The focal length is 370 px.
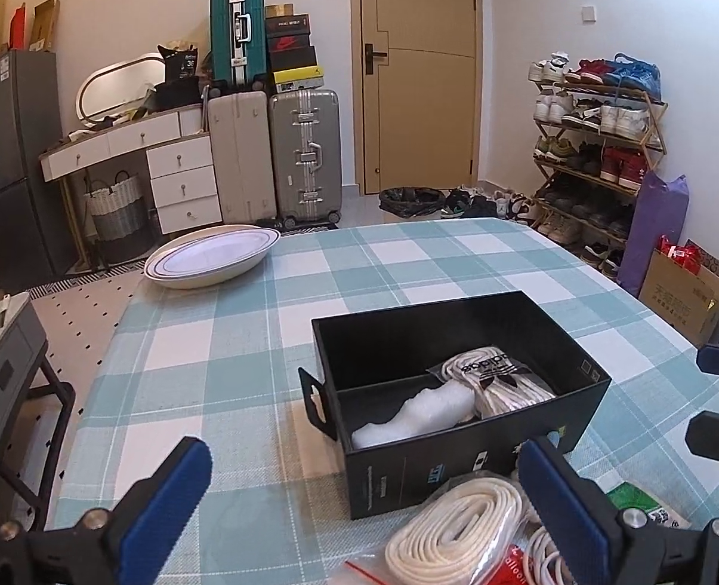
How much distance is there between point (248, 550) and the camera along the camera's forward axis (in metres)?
0.173

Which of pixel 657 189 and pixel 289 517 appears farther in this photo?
pixel 657 189

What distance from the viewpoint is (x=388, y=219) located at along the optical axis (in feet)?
4.522

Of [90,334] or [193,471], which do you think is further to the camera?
[90,334]

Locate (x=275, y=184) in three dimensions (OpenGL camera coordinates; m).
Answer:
(-0.440, 0.575, -1.855)

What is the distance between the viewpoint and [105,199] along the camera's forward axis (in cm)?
155.0

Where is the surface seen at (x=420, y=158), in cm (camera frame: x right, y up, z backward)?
(42.8, 96.1, -246.3)

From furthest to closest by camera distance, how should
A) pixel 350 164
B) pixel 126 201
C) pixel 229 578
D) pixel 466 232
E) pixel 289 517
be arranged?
pixel 350 164 > pixel 126 201 > pixel 466 232 > pixel 289 517 > pixel 229 578

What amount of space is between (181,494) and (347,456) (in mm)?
94

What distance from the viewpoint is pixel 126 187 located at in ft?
5.311

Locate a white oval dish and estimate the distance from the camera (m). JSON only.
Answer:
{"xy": [213, 256], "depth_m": 0.520}

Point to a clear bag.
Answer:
(458,533)

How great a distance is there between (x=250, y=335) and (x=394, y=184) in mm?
2326

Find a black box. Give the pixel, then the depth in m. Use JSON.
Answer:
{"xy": [583, 391], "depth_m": 0.187}

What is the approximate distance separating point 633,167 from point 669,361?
1243 mm

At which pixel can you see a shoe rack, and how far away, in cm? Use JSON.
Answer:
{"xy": [595, 133], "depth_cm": 121.9}

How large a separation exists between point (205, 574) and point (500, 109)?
2744mm

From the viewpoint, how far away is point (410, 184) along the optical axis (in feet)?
8.354

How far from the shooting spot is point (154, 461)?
0.227 m

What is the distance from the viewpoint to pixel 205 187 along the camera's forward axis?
1731 mm

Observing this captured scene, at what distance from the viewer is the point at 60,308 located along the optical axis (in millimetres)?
1363
